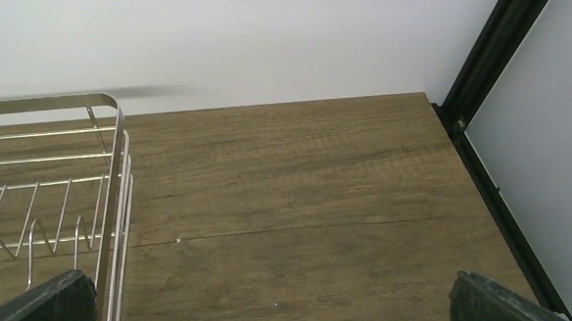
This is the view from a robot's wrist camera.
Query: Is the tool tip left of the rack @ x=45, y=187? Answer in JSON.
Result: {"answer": false}
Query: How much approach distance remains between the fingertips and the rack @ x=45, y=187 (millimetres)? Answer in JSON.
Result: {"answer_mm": 258}
